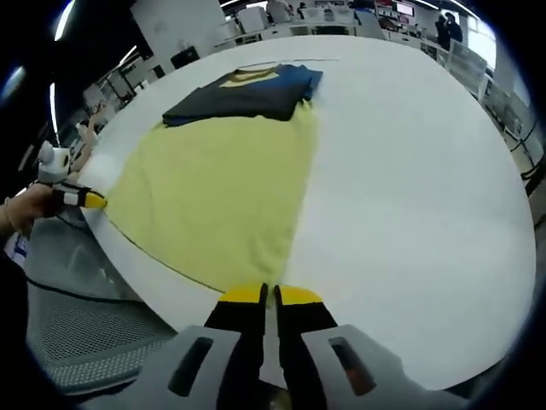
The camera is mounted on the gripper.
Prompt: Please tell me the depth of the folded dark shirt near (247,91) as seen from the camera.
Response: 284 millimeters

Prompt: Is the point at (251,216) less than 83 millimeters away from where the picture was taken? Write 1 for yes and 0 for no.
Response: 0

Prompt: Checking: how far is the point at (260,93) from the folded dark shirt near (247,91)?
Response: 39 millimeters

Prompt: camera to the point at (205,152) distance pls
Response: 218 millimeters

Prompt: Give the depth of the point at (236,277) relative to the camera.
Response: 129 millimeters

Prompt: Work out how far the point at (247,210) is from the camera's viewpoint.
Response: 157 millimeters

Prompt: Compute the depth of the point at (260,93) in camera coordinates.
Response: 263 millimeters

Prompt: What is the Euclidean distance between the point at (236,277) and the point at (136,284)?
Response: 132 millimeters

